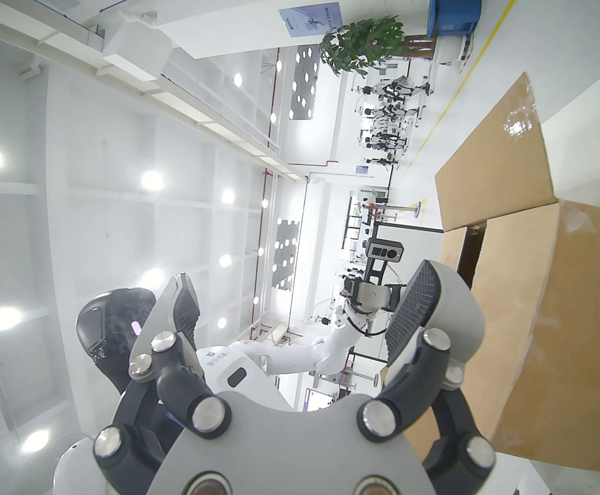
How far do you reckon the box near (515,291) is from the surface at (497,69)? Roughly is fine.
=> 2728 mm
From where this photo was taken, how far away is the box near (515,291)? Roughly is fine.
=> 219 mm
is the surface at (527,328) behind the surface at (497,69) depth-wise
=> No
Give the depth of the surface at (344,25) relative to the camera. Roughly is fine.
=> 2760 mm
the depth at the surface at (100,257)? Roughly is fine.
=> 3922 mm
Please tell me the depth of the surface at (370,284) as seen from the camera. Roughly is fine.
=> 399 mm
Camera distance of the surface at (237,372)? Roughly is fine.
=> 503 mm
